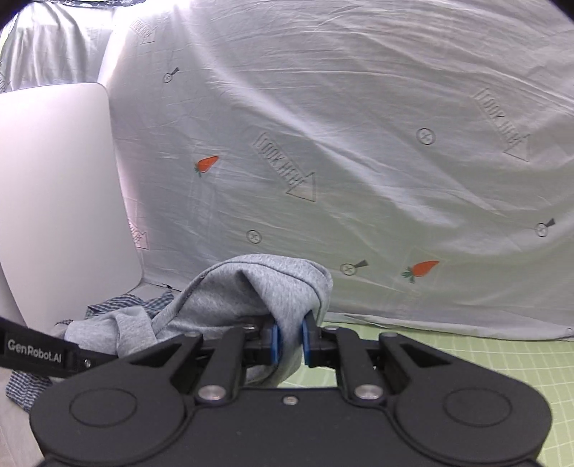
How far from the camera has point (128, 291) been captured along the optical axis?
62.6cm

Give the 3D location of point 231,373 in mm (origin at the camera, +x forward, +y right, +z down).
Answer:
(62, -16, 32)

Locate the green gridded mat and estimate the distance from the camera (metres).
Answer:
(484, 359), 0.375 metres

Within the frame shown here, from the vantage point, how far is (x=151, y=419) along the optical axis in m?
0.041

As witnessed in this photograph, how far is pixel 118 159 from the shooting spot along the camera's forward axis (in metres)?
0.584

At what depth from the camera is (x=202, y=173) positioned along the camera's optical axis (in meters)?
0.527

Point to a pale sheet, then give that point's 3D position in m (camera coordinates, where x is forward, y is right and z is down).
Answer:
[358,161], at (0.413, 0.106, -0.142)

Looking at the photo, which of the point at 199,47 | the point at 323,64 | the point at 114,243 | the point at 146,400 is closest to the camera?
the point at 146,400

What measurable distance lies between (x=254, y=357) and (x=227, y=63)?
53.1 cm

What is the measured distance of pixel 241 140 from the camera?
1.515 ft

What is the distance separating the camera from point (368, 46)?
337 millimetres

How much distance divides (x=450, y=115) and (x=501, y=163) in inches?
4.88

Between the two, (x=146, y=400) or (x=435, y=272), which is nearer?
(x=146, y=400)

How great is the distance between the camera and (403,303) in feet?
1.669

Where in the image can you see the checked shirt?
[119, 305]

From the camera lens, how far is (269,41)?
0.382 metres

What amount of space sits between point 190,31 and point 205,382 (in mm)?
650

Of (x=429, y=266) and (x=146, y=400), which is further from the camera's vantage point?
(x=429, y=266)

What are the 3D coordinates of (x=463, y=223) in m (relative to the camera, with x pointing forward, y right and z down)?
(0.407, 0.303, -0.045)

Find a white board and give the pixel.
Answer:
(53,198)

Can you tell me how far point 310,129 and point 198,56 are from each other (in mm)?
304
